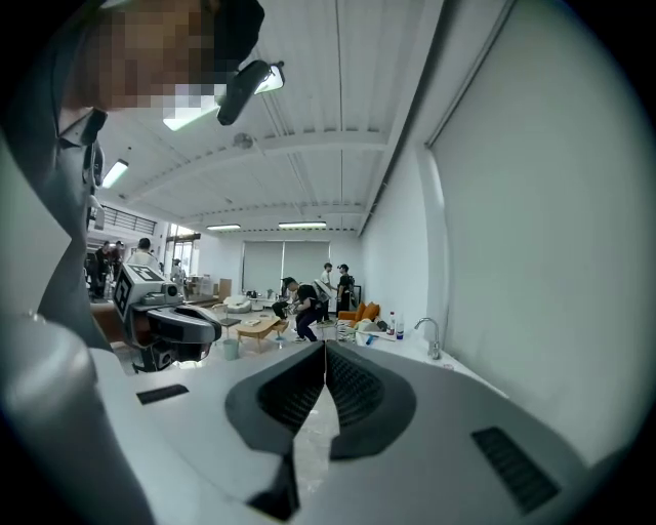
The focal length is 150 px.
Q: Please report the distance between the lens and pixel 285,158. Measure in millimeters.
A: Approx. 1830 mm.
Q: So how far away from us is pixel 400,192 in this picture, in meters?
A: Approx. 1.615 m.
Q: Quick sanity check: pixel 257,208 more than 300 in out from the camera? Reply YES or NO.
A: NO.
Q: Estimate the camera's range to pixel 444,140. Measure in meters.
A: Approx. 0.882 m.
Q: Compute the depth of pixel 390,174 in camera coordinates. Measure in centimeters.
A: Approx. 193.8 cm.
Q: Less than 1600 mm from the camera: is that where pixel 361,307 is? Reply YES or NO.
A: NO.
